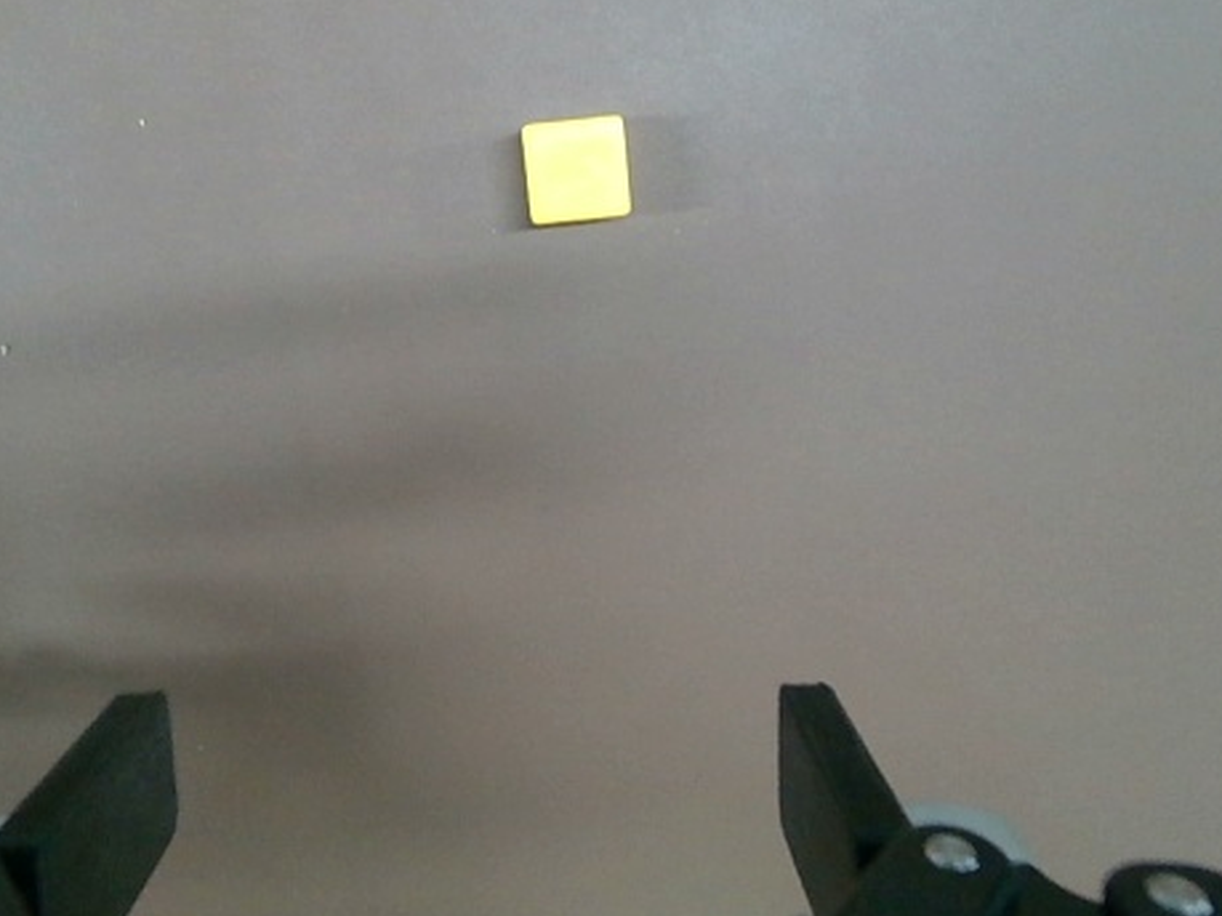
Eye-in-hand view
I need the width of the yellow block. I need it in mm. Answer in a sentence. That'd be about 51 mm.
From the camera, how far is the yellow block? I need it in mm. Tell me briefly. Looks like 515 mm.
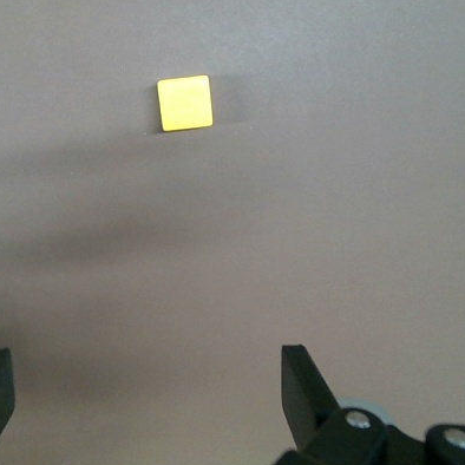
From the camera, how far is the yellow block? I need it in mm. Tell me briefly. Looks like 452 mm.
